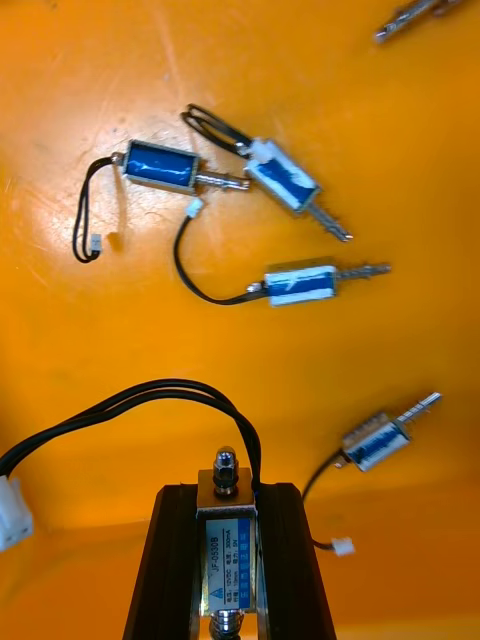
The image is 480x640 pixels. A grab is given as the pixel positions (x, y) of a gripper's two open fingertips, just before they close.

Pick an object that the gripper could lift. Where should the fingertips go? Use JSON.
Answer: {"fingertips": [[157, 226], [201, 125]]}

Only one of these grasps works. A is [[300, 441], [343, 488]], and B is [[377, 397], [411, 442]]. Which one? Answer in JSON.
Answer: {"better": "B", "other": "slips"}

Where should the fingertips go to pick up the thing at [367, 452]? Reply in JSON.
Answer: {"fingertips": [[362, 401], [404, 452]]}

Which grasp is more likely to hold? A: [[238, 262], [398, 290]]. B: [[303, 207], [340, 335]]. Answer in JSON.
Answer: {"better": "A", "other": "blocked"}

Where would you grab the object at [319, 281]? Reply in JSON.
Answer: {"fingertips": [[281, 242], [294, 321]]}

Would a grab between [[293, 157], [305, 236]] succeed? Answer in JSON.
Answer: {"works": false, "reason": "finger_hits_object"}

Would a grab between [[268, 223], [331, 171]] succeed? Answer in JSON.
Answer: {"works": true}

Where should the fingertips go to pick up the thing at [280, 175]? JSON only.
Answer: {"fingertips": [[269, 229], [332, 161]]}

